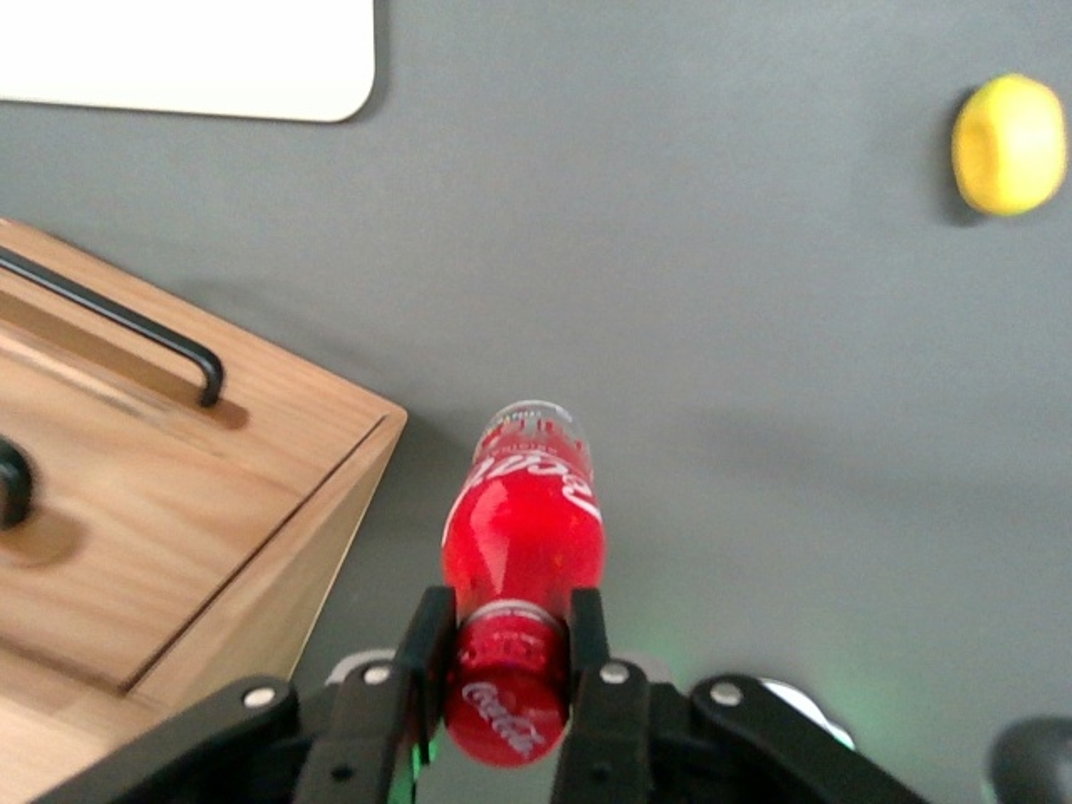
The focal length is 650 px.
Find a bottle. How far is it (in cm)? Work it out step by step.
Pixel: (520, 520)
Edge pixels: (446, 583), (598, 583)
Size in pixels = 598 - 446 = 152 px
True size ≈ 4.4 cm
Depth = focal length * true size / size in pixels = 650 * 4.4 / 152 = 18.8 cm
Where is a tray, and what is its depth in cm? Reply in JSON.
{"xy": [201, 59], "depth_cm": 43.5}
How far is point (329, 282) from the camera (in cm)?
48.9
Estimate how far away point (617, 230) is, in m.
0.47
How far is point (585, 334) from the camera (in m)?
0.49
